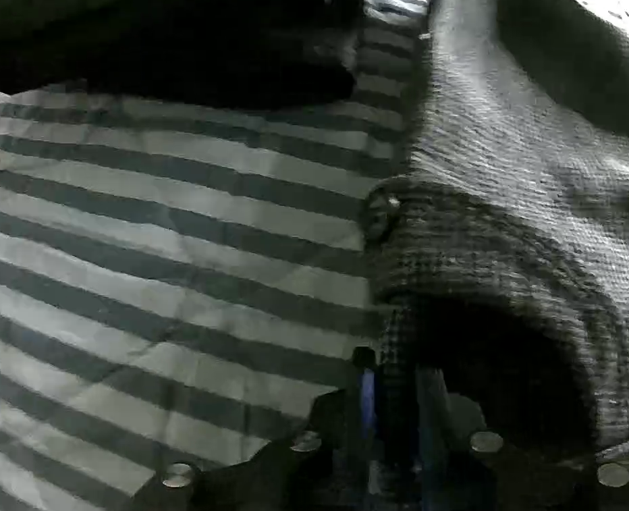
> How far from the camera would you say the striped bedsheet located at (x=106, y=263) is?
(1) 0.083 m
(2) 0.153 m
2
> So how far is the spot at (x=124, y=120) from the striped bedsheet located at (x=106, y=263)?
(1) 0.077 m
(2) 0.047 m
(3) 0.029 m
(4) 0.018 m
1
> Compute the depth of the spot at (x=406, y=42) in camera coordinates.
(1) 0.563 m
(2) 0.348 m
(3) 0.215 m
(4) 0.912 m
3
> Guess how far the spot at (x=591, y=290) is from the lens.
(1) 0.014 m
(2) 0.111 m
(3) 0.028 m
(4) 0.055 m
2
